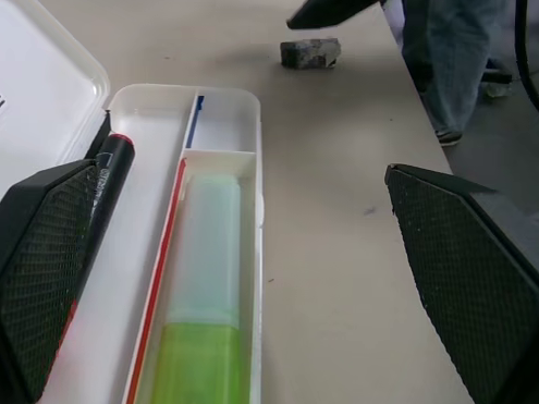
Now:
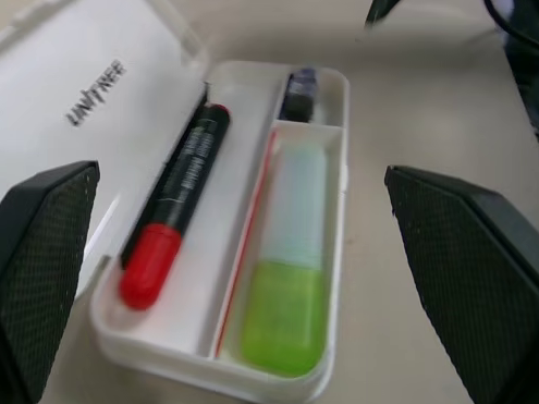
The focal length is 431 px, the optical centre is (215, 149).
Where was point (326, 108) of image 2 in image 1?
[238, 132]
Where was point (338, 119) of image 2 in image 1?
[250, 144]
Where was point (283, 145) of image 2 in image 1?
[193, 176]
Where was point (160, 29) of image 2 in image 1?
[49, 53]
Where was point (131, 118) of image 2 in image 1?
[12, 157]
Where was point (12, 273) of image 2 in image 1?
on the gripper
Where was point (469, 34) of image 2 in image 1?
[374, 50]
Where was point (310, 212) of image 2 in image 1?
[224, 254]
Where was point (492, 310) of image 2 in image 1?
on the gripper
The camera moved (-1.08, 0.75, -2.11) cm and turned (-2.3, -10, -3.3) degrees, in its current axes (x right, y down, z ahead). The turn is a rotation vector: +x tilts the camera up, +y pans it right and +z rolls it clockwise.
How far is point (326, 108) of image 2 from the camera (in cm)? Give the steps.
Same point in image 1: (238, 132)
Lens distortion: small
Without the rotation = (238, 132) rotated by (2.3, 10, 3.3) degrees = (317, 118)
Disparity in y = 118 − 108 = 10 px
Pixels from centre = 118 − 149 = -31 px
Depth = (focal length × move down − pixels from centre × move ahead) / disparity = (431 × 0.75 − (-31) × (-2.11)) / 10 = (323.25 − 65.41) / 10 = 257.84 / 10 = 25.8 cm
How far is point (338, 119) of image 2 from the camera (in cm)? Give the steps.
Same point in image 1: (250, 144)
Lens distortion: small
Without the rotation = (250, 144) rotated by (2.3, 10, 3.3) degrees = (328, 131)
Disparity in y = 131 − 119 = 12 px
Pixels from centre = 131 − 149 = -18 px
Depth = (focal length × move down − pixels from centre × move ahead) / disparity = (431 × 0.75 − (-18) × (-2.11)) / 12 = (323.25 − 37.98) / 12 = 285.27 / 12 = 23.8 cm
